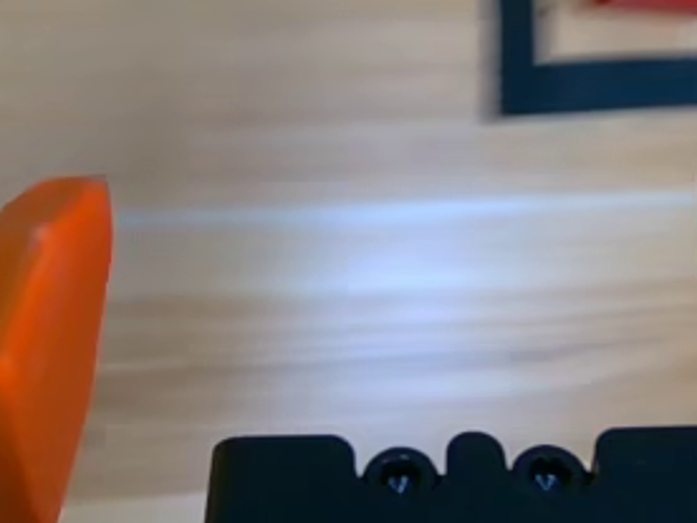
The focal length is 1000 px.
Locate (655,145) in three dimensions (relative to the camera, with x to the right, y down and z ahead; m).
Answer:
(0.107, -0.041, 0.344)

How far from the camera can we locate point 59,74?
0.32 meters

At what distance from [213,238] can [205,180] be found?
19 millimetres

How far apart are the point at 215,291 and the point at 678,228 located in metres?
0.16

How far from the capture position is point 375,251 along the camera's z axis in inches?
13.16

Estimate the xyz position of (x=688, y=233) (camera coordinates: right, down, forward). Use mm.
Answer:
(119, -10, 348)

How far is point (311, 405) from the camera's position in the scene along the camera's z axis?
0.34m

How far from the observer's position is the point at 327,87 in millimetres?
327

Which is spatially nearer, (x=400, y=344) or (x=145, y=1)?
(x=145, y=1)

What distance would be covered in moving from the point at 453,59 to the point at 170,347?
0.439 feet

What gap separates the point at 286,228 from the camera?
0.33 m

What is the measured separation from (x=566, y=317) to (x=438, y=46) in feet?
0.34

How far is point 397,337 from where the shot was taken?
33.8cm

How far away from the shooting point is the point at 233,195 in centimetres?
32.6

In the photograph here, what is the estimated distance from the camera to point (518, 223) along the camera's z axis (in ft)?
1.11

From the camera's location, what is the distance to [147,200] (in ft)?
1.06

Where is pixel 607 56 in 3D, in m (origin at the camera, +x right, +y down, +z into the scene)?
(0.090, -0.071, 0.339)

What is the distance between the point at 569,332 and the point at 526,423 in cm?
3.4
